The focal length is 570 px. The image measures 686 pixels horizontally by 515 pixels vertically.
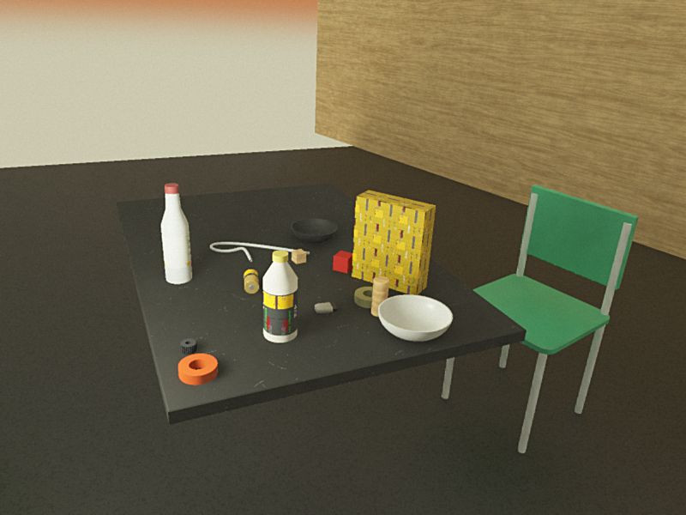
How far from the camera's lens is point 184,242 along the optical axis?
131.7 cm

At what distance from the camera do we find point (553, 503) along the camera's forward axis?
1.90 m

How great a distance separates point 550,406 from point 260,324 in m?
1.62

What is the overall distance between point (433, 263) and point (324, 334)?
458 millimetres

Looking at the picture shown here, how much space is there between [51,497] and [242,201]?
1126mm

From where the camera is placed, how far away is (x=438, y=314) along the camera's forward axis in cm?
122.0

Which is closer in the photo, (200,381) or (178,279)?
(200,381)

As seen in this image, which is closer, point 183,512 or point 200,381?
point 200,381

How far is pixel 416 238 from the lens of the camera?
4.223 ft

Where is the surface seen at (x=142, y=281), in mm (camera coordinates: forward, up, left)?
(1351, -56, 472)

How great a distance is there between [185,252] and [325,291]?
336 mm

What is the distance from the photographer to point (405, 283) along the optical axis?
134.4 cm

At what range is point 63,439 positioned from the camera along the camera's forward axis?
81.40 inches

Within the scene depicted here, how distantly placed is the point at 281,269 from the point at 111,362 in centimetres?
172.2

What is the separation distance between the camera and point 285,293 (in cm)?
109.6

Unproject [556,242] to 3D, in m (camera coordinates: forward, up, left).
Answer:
(2.235, 0.059, -0.834)

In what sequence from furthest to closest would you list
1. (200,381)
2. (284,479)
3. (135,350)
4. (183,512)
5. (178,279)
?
(135,350) > (284,479) > (183,512) > (178,279) > (200,381)

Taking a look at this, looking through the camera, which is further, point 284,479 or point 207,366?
point 284,479

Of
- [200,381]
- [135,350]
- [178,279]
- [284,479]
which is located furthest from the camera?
[135,350]

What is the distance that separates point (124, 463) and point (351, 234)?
3.734 ft

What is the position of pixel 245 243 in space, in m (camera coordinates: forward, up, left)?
(1.562, 0.039, 0.265)

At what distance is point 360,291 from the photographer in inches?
51.63

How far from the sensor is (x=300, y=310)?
1259mm
